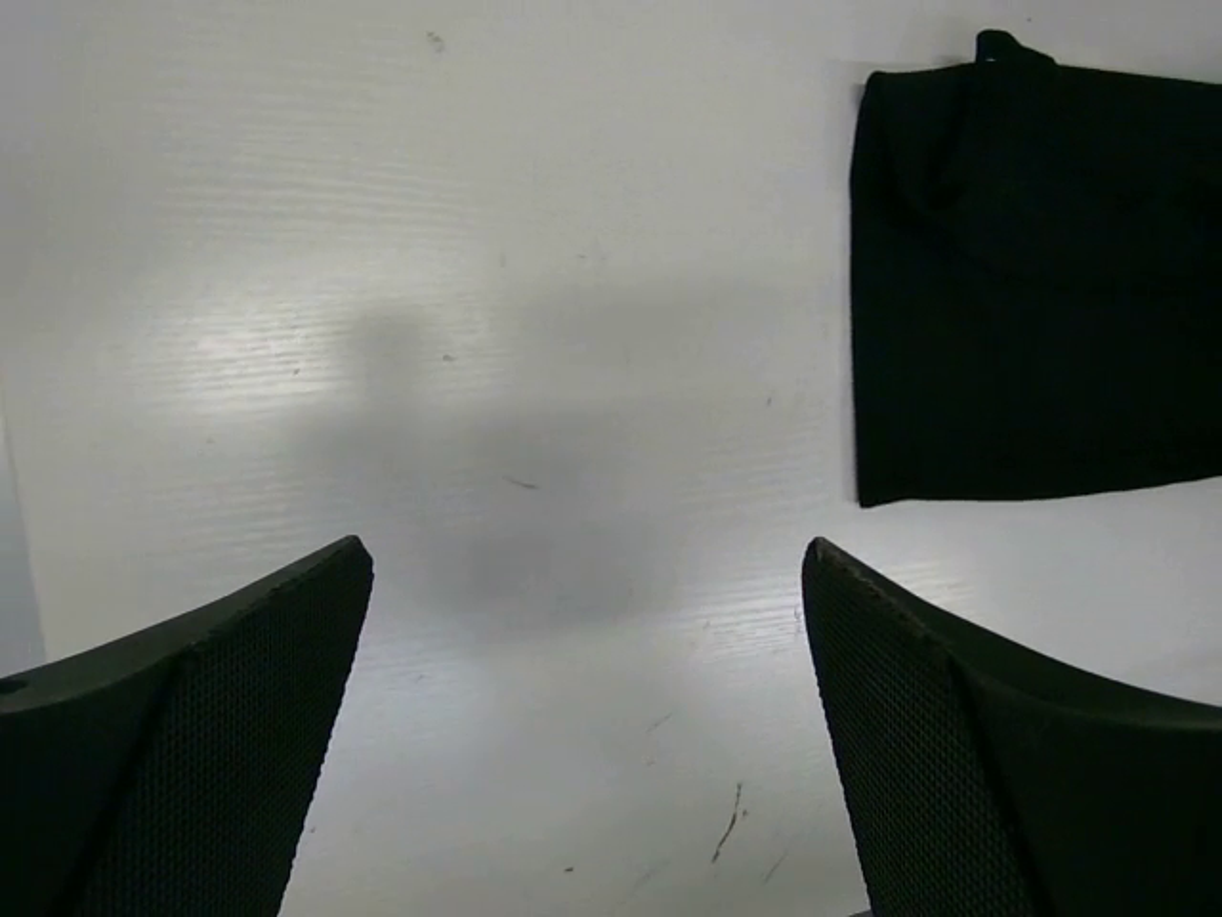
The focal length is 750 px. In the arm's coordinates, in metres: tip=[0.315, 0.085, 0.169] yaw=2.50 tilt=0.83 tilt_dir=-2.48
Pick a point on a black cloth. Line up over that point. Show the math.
Black cloth: pixel (1037, 199)
Going straight down, the gripper lands at: (488, 470)
Gap right in the picture ≈ 0.258 m
Gap up in the picture ≈ 0.124 m
Picture right, in the arm's axes = (cos(yaw), sin(yaw)) = (cos(2.50), sin(2.50)) = (-0.801, 0.598)
Picture up, in the arm's axes = (-sin(yaw), cos(yaw)) = (-0.598, -0.801)
Move = gap right * picture right + gap up * picture up = 0.258 * (-0.801, 0.598) + 0.124 * (-0.598, -0.801) = (-0.281, 0.055) m
New position = tip + move = (0.315, 0.085) + (-0.281, 0.055) = (0.034, 0.140) m
Distance to move = sqrt((-0.281)^2 + 0.055^2) = 0.286 m
Lined up already (within 0.02 m)? 0.286 >= 0.02, so no
